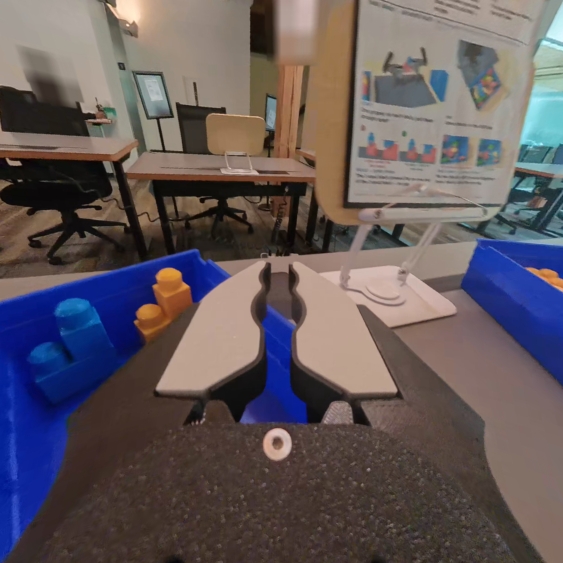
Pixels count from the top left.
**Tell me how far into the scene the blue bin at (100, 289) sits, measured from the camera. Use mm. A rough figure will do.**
261

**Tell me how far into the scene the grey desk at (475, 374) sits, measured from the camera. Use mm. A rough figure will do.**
315

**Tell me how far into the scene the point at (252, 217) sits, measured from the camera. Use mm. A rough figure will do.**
2721

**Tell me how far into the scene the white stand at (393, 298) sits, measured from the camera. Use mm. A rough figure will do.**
425

